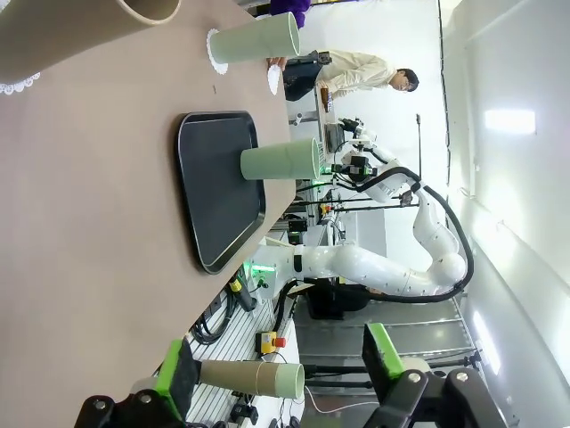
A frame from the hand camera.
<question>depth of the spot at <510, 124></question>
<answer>It's 7.8 ft away.</answer>
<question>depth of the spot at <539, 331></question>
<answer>It's 6.5 ft away.</answer>
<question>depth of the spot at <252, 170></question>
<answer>It's 2.2 ft away.</answer>
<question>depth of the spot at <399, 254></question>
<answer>It's 11.5 ft away.</answer>
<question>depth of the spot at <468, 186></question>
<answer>It's 11.7 ft away.</answer>
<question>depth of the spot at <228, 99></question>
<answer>It's 2.1 ft away.</answer>
